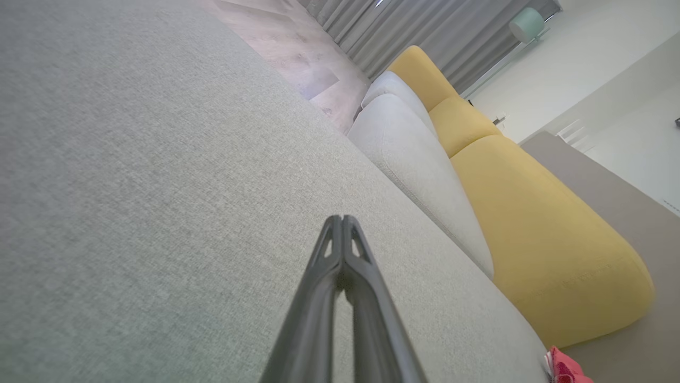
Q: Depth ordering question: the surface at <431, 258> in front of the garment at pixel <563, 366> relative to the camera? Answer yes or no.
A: yes
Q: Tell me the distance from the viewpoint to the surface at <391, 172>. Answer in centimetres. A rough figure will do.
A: Approximately 63 centimetres.
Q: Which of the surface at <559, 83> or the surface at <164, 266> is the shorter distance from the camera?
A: The surface at <164, 266> is nearer the lens.
